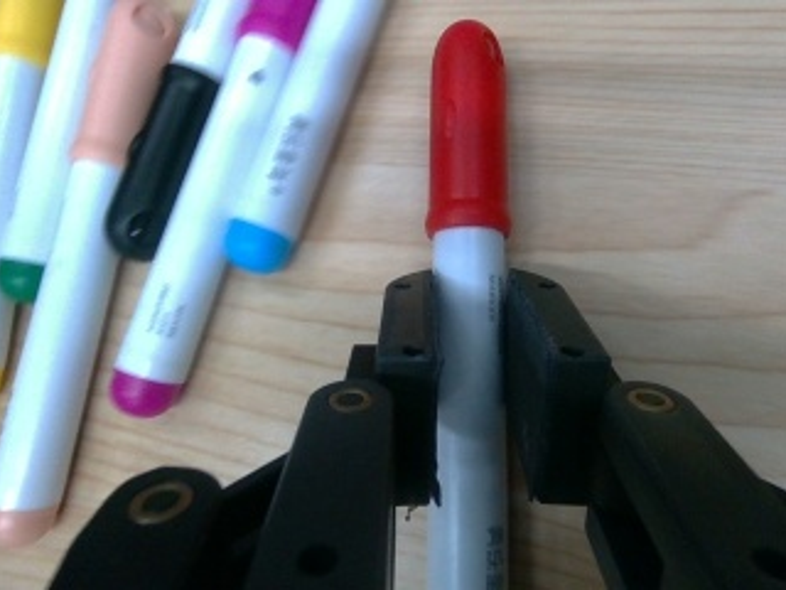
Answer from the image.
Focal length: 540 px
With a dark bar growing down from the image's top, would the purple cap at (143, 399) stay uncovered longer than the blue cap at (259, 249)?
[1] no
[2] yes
[2]
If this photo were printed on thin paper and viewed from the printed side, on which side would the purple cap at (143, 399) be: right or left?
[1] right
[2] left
[2]
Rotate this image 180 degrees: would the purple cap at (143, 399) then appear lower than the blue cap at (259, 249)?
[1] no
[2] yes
[1]
